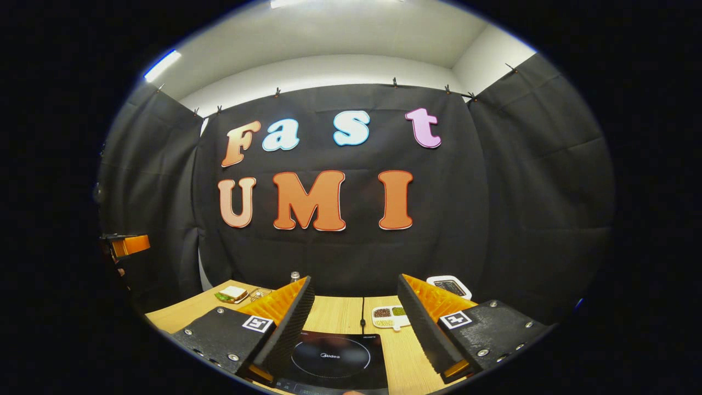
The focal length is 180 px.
Query: What's the depth to the surface at (215, 142) (metres)? Reply in plain English.
Result: From the viewpoint of this photo, the surface at (215, 142) is 0.790 metres away.
Query: Estimate the camera's range to the surface at (461, 191). (Unit: metres) Reply in plain English.
Result: The depth at the surface at (461, 191) is 0.776 metres.
Query: How far away does the surface at (360, 87) sit from the point where this was shot (metres)? Reply in plain English.
Result: The camera is separated from the surface at (360, 87) by 0.842 metres.
Query: Any idea how far the surface at (425, 207) is from the surface at (360, 87) (metres)? Reply in plain English.
Result: A straight line from the surface at (425, 207) to the surface at (360, 87) would be 0.865 metres long.
Query: Find the distance between the surface at (241, 241) and the camera. (Unit: metres) Reply in plain English.
Result: The distance between the lens and the surface at (241, 241) is 0.781 metres.
